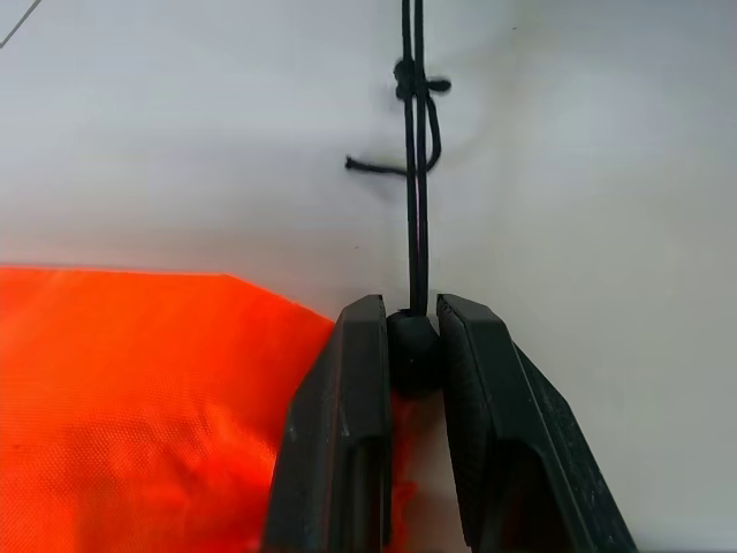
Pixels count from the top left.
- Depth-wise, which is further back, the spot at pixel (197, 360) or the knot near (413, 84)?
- the knot near (413, 84)
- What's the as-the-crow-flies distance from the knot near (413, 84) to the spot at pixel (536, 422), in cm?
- about 9.5 centimetres
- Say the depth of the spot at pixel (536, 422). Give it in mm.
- about 63 millimetres
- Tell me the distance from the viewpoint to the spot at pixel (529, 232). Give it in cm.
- about 11.1 centimetres
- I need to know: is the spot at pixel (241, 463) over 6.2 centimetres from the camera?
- yes
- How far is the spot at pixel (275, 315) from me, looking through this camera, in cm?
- about 10.0 centimetres
